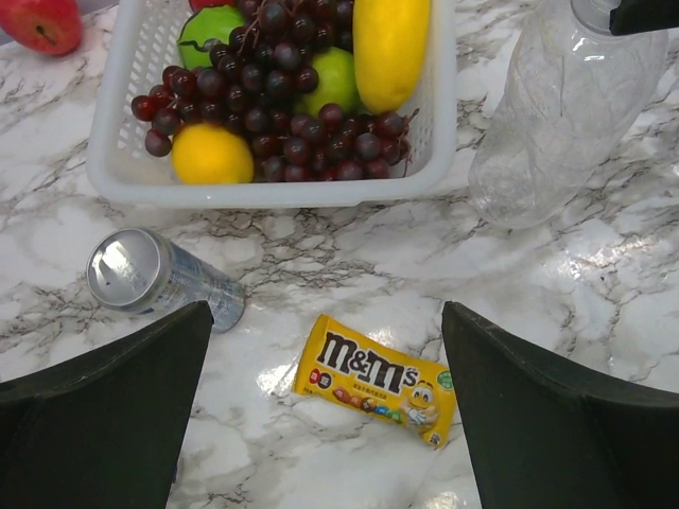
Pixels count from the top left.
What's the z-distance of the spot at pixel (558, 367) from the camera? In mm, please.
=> 86
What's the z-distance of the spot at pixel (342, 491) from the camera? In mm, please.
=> 316
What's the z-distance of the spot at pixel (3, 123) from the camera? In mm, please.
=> 464
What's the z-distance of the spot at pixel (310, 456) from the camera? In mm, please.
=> 326
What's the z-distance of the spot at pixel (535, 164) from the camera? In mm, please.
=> 242
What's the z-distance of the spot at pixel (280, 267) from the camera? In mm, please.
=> 371
